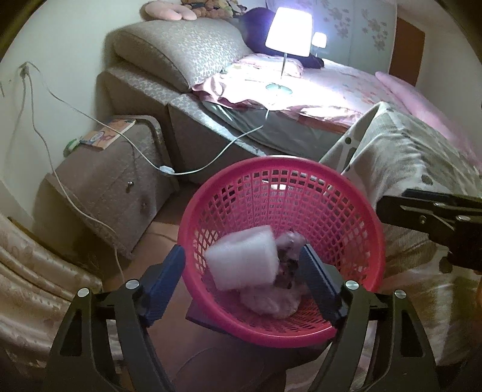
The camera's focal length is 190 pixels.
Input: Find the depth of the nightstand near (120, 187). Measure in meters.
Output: Maybe 0.559 meters.
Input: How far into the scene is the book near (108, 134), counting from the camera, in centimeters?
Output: It's about 56.5 centimeters away.
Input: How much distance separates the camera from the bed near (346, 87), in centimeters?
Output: It's 76.0 centimeters away.
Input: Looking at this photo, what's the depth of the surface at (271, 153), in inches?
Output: About 25.6 inches from the camera.
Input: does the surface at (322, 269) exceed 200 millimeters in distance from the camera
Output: No.
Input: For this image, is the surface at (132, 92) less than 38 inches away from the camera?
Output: Yes.
